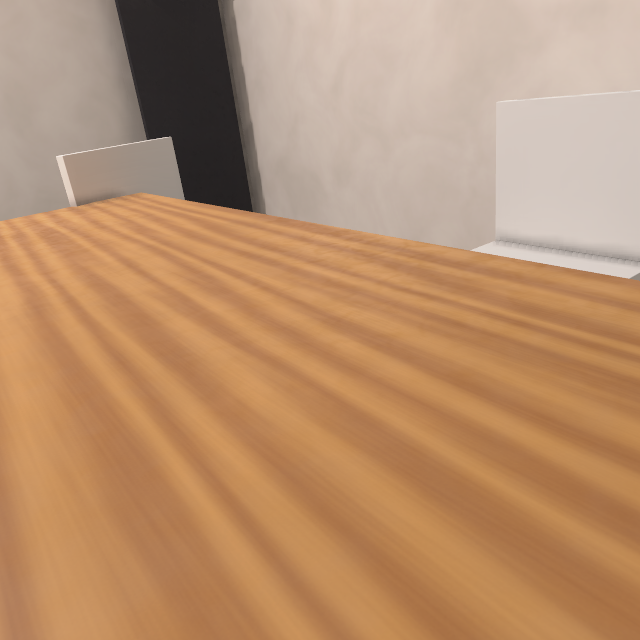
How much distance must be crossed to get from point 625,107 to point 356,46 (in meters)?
1.42

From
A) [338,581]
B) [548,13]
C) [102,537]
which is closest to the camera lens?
[338,581]

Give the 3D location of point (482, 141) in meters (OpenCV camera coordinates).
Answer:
(0.607, -0.667, 2.019)

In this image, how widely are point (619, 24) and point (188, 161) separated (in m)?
2.20

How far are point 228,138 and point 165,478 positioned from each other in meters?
3.05

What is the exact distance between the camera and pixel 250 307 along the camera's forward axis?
67.5 cm

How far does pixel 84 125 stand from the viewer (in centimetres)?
282.0

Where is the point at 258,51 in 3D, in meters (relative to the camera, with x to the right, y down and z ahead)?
(-0.337, -1.470, 2.960)

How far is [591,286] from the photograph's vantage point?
60.6cm

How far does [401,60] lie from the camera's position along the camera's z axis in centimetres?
219.9

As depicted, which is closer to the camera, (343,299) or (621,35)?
(343,299)

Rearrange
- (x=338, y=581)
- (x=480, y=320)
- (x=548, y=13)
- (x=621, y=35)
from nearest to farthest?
(x=338, y=581), (x=480, y=320), (x=621, y=35), (x=548, y=13)

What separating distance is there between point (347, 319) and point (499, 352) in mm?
176

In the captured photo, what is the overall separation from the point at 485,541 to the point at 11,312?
2.382 feet

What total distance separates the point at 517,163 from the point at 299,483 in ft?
4.66

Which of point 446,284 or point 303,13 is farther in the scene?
point 303,13

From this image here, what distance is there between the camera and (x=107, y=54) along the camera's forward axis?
280.4cm

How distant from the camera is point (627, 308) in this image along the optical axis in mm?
543

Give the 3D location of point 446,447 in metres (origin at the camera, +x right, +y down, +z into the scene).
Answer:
(0.087, 0.088, 0.373)

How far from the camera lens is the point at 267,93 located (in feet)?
9.91

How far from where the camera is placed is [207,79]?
3008 mm

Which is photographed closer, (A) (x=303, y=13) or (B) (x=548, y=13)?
(B) (x=548, y=13)

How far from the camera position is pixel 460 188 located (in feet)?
7.12
